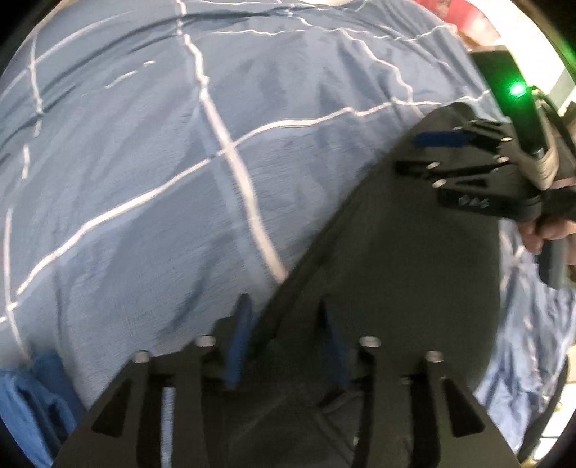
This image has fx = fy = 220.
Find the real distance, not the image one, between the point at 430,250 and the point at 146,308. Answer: 22 centimetres
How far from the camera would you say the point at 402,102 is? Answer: 24 centimetres
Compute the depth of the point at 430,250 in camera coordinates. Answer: 16 centimetres
